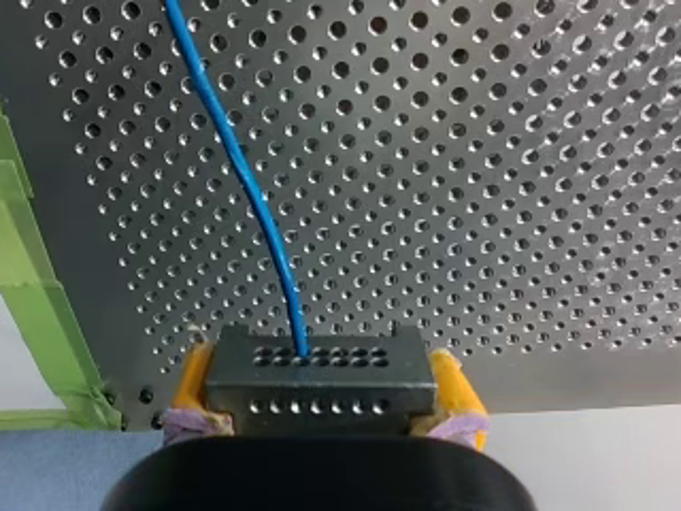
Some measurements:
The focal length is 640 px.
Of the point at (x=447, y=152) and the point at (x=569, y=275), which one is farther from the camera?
The point at (x=569, y=275).
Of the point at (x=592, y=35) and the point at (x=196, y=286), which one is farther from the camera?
The point at (x=196, y=286).
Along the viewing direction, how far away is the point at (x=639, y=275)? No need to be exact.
Around 0.40 m.
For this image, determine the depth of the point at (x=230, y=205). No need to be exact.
Around 0.37 m.
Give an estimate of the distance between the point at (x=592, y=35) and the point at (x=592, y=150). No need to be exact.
Around 0.06 m.
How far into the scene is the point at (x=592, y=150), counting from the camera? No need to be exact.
Around 0.35 m.
